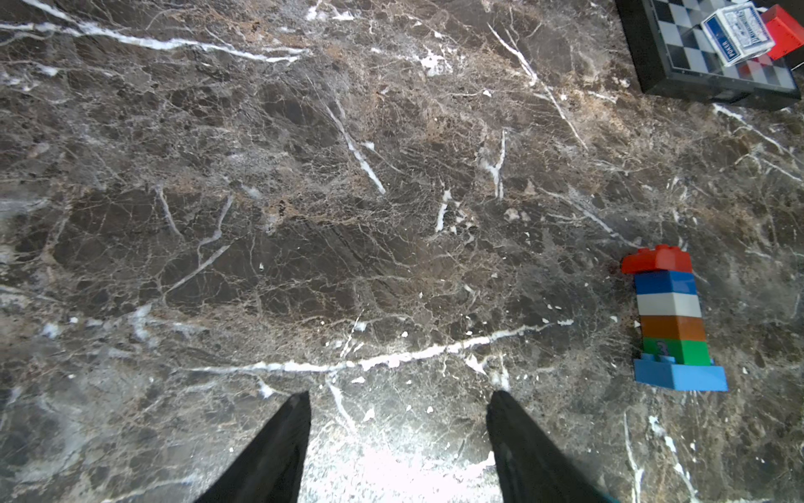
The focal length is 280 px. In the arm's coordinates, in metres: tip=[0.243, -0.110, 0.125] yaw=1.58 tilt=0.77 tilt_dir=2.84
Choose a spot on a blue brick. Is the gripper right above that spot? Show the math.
Blue brick: pixel (663, 281)
Where the gripper would land: (350, 362)
Gap right in the picture: about 0.284 m
Gap up in the picture: about 0.057 m
Picture right, in the arm's axes = (cos(yaw), sin(yaw)) = (cos(1.58), sin(1.58)) = (-0.009, 1.000)
Picture up, in the arm's axes = (-sin(yaw), cos(yaw)) = (-1.000, -0.009)
Move = gap right * picture right + gap up * picture up = 0.284 * (-0.009, 1.000) + 0.057 * (-1.000, -0.009) = (-0.060, 0.283) m
Target = tip + move = (0.243, -0.110) + (-0.060, 0.283) = (0.183, 0.173) m
Distance to move = sqrt((-0.060)^2 + 0.283^2) = 0.289 m
Lined up (within 0.02 m)? 0.289 >= 0.02, so no
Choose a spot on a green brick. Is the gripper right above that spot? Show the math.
Green brick: pixel (691, 351)
Where the gripper would land: (350, 362)
Gap right in the picture: about 0.290 m
Gap up in the picture: about 0.000 m
Picture right, in the arm's axes = (cos(yaw), sin(yaw)) = (cos(1.58), sin(1.58)) = (-0.009, 1.000)
Picture up, in the arm's axes = (-sin(yaw), cos(yaw)) = (-1.000, -0.009)
Move = gap right * picture right + gap up * picture up = 0.290 * (-0.009, 1.000) + 0.000 * (-1.000, -0.009) = (-0.003, 0.290) m
Target = tip + move = (0.243, -0.110) + (-0.003, 0.290) = (0.240, 0.180) m
Distance to move = sqrt((-0.003)^2 + 0.290^2) = 0.290 m
Lined up (within 0.02 m)? 0.290 >= 0.02, so no
